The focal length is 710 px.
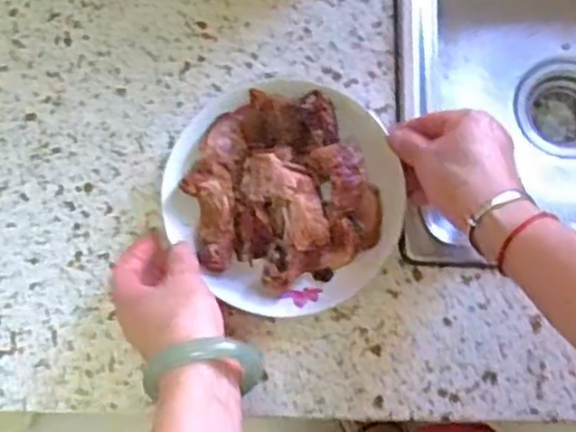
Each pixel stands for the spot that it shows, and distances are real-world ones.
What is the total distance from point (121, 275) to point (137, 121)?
131 millimetres

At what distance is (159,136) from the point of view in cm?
55.0

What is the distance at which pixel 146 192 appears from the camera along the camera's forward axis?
0.542m

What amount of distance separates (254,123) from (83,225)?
15.1 centimetres

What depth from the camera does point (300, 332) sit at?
0.520m

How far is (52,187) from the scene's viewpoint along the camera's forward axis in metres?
0.545

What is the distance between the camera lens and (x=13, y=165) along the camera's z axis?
1.800 feet

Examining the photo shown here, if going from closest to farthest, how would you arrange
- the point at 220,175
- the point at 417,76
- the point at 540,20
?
the point at 220,175
the point at 417,76
the point at 540,20

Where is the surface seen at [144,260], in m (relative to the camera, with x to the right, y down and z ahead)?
(-0.101, 0.031, 0.500)

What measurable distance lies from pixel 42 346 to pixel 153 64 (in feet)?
0.757

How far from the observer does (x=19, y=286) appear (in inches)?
20.95

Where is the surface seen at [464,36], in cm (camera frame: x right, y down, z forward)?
(19.6, -20.0, 79.2)

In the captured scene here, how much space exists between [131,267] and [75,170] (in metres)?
0.103

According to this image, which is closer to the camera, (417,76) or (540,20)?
(417,76)

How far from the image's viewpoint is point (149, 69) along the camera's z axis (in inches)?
22.13

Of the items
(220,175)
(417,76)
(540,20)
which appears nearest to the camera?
(220,175)

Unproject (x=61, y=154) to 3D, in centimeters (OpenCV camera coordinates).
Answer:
(-17.5, -4.7, 55.0)

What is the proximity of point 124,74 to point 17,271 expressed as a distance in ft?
0.565

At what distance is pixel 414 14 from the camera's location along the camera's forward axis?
22.29 inches

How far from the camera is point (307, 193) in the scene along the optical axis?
50.1 cm

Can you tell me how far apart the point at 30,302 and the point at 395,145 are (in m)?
0.292

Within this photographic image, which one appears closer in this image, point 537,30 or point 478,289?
point 478,289
